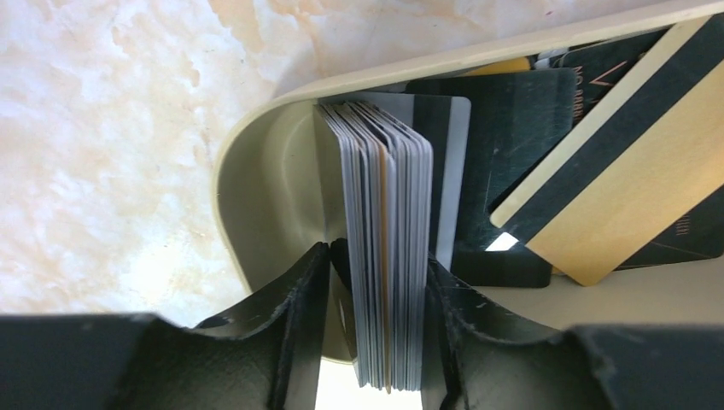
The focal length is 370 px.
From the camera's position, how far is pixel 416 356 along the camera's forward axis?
0.375ft

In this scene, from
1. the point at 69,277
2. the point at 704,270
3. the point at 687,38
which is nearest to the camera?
the point at 687,38

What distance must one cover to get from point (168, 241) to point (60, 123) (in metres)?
0.068

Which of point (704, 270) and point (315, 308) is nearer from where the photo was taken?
point (315, 308)

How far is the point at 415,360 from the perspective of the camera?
0.115 metres

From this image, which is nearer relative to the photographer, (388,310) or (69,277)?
(388,310)

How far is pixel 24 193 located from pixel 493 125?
21.8 cm

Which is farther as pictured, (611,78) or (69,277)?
(69,277)

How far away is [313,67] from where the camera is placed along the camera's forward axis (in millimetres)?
137

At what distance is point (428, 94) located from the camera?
12.4 centimetres

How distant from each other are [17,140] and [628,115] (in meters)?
0.247

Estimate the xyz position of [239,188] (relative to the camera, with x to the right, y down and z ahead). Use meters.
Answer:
(-0.048, -0.006, 0.137)

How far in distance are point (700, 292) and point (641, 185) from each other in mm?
45

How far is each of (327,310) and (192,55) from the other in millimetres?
111

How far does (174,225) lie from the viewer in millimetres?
175

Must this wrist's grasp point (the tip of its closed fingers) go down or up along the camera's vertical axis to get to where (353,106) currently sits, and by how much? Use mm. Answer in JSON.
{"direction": "up", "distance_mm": 51}

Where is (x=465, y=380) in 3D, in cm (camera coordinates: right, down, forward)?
(1.6, 2.9, 6.1)

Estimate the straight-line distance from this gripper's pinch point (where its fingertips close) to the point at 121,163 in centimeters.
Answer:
11.8

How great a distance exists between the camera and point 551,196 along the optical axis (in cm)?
13.0

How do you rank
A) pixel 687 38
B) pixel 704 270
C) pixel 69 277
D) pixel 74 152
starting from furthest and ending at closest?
pixel 69 277 > pixel 74 152 > pixel 704 270 > pixel 687 38

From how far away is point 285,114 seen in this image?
0.444 feet

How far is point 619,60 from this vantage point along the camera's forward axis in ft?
0.368

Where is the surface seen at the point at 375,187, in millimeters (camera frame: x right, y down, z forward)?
(2, -4, 92)

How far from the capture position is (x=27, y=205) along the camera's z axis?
0.595 ft

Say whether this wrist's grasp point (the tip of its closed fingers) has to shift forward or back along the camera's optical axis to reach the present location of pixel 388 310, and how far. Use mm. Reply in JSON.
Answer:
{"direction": "back", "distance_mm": 43}

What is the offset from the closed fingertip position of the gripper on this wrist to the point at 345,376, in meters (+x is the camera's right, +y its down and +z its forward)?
(-0.013, 0.077, 0.057)

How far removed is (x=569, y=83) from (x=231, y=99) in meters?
0.122
